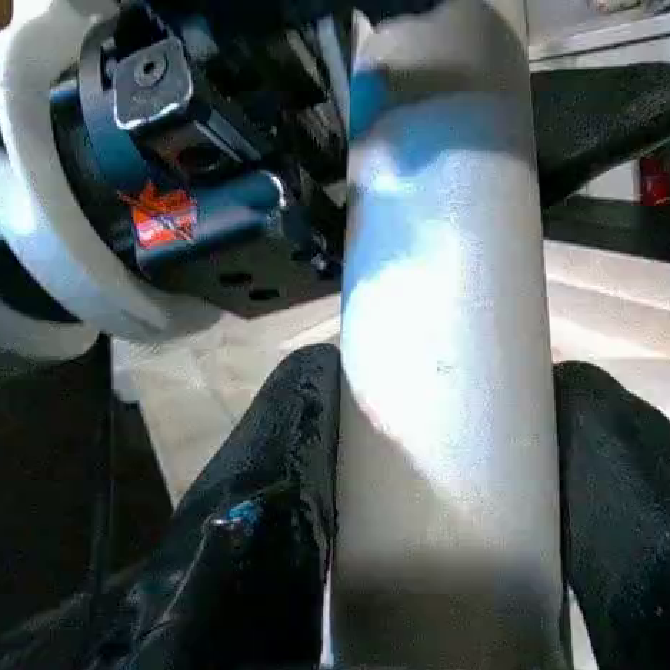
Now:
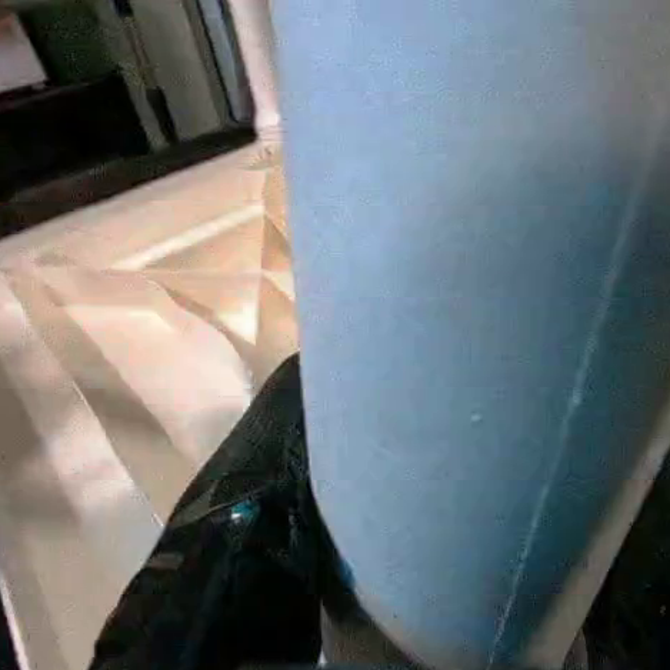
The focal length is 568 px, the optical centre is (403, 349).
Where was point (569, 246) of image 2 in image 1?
out of view
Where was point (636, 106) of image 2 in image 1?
out of view
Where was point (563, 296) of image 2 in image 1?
out of view
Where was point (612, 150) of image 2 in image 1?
out of view
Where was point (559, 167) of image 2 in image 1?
out of view
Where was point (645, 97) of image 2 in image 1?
out of view
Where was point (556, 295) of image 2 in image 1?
out of view
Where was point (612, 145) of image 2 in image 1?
out of view
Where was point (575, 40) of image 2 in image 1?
out of view
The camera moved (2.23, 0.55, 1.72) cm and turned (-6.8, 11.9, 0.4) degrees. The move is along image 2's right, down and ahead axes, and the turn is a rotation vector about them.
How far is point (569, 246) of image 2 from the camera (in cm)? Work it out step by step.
In image 1: out of view, so can't triangulate
Depth by eye ≈ 4.4 cm
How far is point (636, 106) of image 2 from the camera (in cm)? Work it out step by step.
In image 1: out of view, so can't triangulate
Depth by eye ≈ 3.8 cm
